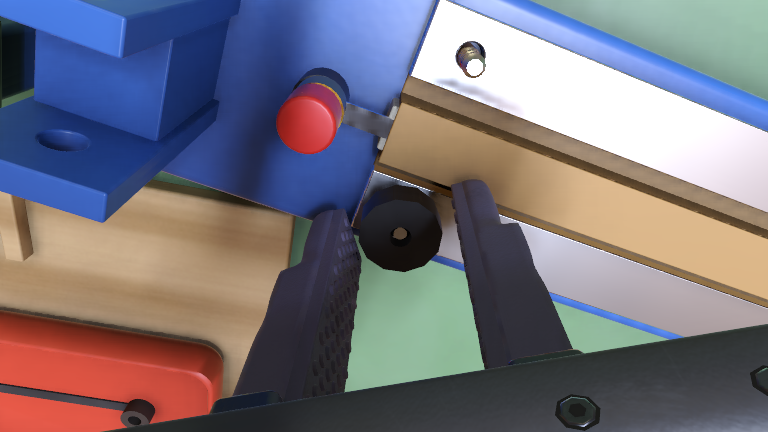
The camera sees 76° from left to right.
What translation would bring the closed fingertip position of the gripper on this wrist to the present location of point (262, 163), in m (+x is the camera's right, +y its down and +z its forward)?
(-0.046, -0.019, 0.007)

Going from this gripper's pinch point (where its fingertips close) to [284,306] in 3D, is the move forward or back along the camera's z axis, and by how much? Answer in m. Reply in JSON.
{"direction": "back", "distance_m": 0.042}

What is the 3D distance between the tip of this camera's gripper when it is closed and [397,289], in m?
0.097

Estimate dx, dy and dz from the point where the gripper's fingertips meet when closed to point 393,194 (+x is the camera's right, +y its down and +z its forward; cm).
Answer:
(-0.3, -0.9, -0.9)

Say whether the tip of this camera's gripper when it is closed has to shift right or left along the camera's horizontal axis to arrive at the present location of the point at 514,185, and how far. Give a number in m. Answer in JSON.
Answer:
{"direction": "right", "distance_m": 0.033}

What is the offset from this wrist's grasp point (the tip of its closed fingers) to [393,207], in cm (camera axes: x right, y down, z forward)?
(-0.4, -0.5, -1.1)

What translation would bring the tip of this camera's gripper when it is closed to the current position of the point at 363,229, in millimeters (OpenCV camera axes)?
(-12, 2, -8)

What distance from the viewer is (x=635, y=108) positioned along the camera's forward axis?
14.1 cm

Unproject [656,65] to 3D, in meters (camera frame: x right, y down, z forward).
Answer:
(0.079, -0.043, 0.142)

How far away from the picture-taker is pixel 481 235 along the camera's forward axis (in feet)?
0.376

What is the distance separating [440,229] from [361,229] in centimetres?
2.3

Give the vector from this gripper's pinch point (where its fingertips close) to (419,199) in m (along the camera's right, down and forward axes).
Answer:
(0.004, -0.007, -0.010)

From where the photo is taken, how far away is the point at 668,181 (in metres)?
0.157

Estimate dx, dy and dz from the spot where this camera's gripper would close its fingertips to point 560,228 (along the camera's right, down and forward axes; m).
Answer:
(0.053, 0.002, 0.014)

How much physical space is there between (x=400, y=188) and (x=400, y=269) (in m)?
0.025

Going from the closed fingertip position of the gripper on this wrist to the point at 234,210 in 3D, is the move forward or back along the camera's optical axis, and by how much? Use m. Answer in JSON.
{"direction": "forward", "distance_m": 0.061}

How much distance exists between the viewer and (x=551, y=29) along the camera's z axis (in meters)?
0.138

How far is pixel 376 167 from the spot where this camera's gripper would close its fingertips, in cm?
2.0

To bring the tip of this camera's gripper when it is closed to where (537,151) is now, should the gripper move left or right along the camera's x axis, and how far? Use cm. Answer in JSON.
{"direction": "right", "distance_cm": 3.8}

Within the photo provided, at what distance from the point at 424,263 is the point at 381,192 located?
0.99 inches
